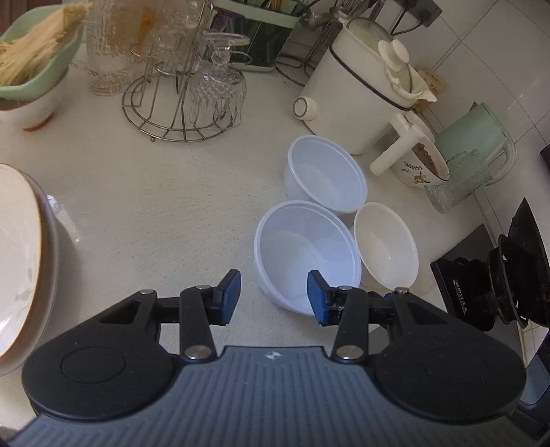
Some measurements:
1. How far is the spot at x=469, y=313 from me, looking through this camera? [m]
0.380
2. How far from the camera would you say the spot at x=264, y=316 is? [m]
0.242
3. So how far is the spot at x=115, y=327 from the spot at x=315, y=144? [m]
0.331
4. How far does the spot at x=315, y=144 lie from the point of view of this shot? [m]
0.347
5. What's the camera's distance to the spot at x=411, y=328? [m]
0.066
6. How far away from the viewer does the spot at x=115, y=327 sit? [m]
0.062
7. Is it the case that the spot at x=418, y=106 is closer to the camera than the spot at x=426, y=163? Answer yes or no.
no
